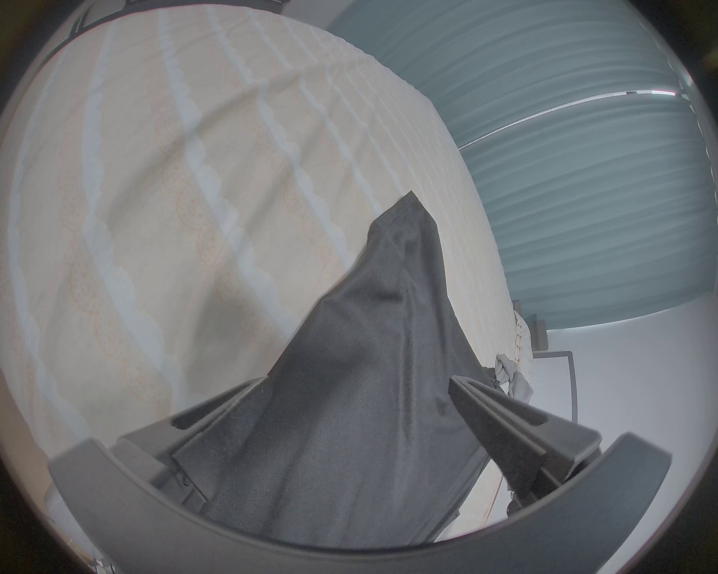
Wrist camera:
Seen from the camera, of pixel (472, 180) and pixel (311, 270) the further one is pixel (472, 180).
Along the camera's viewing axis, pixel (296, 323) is thirteen centimetres out.
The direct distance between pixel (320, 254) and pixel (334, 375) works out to nine centimetres.
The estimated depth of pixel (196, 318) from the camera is nine centimetres.
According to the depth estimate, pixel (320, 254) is fifteen centimetres from the camera.
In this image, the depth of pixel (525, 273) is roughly one hundred twenty-three centimetres.
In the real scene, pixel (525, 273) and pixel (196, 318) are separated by one hundred eighty-two centimetres, point to point.
